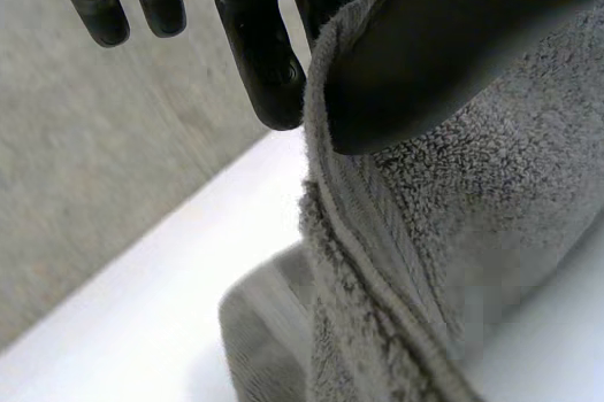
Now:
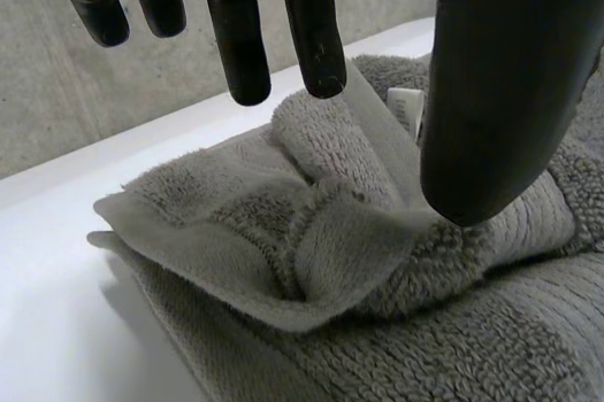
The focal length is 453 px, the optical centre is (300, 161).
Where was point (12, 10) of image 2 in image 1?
[135, 97]
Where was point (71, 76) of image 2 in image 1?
[184, 133]
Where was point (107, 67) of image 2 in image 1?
[206, 119]
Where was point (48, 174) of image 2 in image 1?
[195, 211]
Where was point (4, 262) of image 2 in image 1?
[223, 275]
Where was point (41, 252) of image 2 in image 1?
[246, 262]
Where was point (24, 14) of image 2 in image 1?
[144, 97]
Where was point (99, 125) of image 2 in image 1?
[211, 165]
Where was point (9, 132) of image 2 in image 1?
[154, 188]
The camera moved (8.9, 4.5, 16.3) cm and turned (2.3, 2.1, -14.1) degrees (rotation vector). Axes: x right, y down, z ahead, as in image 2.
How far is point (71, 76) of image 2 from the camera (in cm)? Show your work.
Match in image 1: (184, 133)
Lens distortion: small
Corrected for the turn = (184, 133) rotated by (-2.3, -2.1, 14.1) degrees = (175, 121)
Shift in x = 175 - 71 = 104 px
Pixels from centre = 175 - 300 = -125 px
Depth = (focal length * move right - pixels from centre * move ahead) / shift = (453 * 8.9 - (-125) * 16.3) / 104 = (4031.7 - (-2037.5)) / 104 = 6069.2 / 104 = 58.4 cm
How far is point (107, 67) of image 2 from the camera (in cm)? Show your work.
Match in image 1: (206, 119)
Lens distortion: small
Corrected for the turn = (206, 119) rotated by (-2.3, -2.1, 14.1) degrees = (200, 113)
Shift in x = 200 - 107 = 93 px
Pixels from centre = 200 - 300 = -100 px
Depth = (focal length * move right - pixels from centre * move ahead) / shift = (453 * 8.9 - (-100) * 16.3) / 93 = (4031.7 - (-1630)) / 93 = 5661.7 / 93 = 60.9 cm
